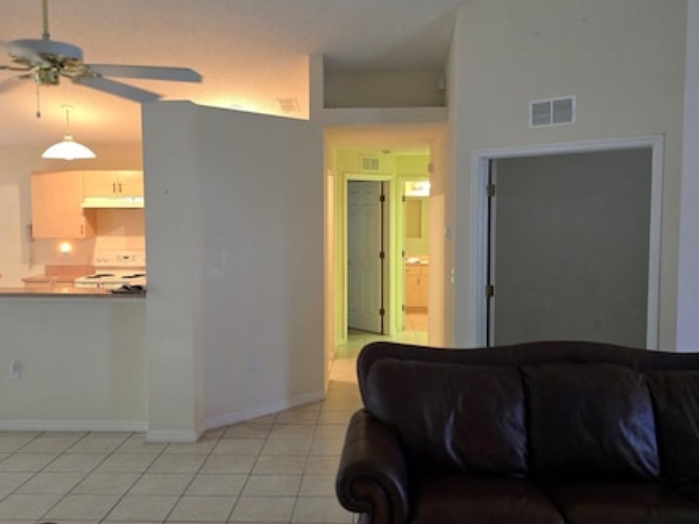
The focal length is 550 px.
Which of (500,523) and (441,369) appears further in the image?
(441,369)

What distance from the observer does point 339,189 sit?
22.1 feet

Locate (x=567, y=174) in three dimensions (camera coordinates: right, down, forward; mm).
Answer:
(1912, -761, 4858)

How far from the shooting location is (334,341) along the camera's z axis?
21.4ft

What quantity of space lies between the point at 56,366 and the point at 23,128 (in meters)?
3.93

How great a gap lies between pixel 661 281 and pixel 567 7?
177cm

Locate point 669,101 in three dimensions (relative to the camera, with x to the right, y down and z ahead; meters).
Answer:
(1.76, -0.88, 3.05)

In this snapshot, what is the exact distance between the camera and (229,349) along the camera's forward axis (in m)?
4.22

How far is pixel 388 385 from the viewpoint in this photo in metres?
2.49

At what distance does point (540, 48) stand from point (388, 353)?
7.46 feet

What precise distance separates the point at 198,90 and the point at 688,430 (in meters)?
5.07

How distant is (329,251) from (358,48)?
73.3 inches

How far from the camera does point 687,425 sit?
91.8 inches

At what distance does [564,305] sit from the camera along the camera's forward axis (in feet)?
16.2

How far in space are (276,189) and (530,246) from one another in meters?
2.36

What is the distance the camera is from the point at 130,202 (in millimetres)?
6896

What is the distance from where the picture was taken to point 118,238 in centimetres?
739

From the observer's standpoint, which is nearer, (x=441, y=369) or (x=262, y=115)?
(x=441, y=369)

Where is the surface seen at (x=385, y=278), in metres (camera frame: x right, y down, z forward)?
(0.48, 0.23, 7.40)

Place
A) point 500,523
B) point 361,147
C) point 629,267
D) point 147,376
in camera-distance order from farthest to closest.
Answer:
point 361,147, point 629,267, point 147,376, point 500,523

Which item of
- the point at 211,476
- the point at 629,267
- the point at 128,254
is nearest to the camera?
the point at 211,476

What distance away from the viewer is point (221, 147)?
159 inches

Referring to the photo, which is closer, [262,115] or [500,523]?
[500,523]
